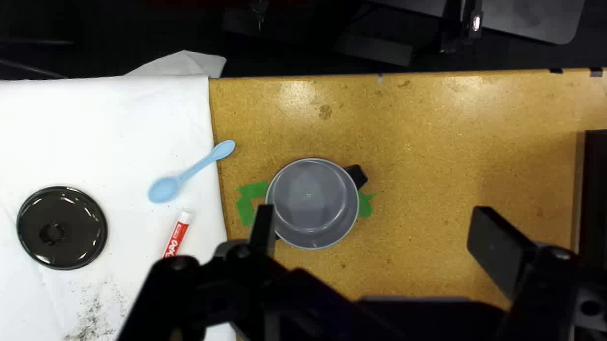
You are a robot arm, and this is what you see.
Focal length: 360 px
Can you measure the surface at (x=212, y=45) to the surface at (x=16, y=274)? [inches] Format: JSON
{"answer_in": 36.0}
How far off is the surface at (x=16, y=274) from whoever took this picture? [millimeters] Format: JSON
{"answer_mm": 516}
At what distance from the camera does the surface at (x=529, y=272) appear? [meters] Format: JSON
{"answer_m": 0.097}
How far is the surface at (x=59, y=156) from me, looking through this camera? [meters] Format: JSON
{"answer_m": 0.495}
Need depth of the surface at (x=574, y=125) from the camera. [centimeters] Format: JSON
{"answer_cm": 54.2}
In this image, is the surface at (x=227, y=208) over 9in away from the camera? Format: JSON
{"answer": true}
